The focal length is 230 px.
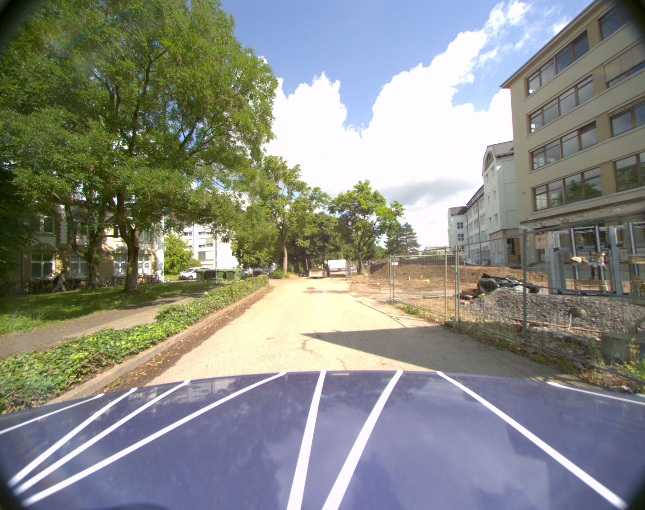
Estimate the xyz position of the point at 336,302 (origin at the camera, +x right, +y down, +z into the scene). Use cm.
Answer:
(61, 211, 1055)

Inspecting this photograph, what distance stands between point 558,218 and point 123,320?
31542 mm

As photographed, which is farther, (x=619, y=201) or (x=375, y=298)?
(x=619, y=201)

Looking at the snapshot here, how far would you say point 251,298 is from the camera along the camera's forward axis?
1151 centimetres

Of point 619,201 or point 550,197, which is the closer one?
point 619,201

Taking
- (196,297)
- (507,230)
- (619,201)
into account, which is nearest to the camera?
(196,297)

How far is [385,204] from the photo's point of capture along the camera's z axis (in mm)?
27918

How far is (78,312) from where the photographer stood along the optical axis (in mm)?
7865

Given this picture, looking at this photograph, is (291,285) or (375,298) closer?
(375,298)

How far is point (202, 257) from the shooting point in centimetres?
5362

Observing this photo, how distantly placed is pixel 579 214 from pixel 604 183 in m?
2.73

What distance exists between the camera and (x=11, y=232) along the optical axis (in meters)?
8.86

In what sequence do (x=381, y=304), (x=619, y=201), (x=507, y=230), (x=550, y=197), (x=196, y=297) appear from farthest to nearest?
(x=507, y=230), (x=550, y=197), (x=619, y=201), (x=196, y=297), (x=381, y=304)

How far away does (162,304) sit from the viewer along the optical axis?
974cm

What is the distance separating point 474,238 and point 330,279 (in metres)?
59.5

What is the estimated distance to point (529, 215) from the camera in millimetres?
23330

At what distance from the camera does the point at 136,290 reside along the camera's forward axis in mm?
12354

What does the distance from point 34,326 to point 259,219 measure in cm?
858

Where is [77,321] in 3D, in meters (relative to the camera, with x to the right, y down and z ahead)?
(-7.63, 1.97, 7.01)

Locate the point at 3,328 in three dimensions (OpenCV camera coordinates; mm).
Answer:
(-7834, 1719, 5536)

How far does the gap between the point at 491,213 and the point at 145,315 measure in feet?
157

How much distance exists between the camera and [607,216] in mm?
17447

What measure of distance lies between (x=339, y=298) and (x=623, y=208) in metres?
22.4
